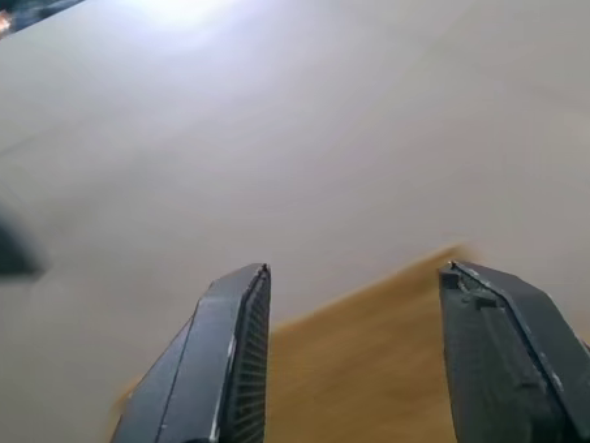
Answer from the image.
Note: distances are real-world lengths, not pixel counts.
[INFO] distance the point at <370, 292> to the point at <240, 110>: 0.168 meters
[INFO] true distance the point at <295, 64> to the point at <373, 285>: 0.194 meters
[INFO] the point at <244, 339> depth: 0.071 meters
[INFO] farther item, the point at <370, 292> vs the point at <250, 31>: The point at <250, 31>
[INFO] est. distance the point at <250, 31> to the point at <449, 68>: 0.174 meters
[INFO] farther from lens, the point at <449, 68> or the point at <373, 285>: The point at <449, 68>
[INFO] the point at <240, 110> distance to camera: 0.310 meters
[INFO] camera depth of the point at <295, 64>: 0.331 meters
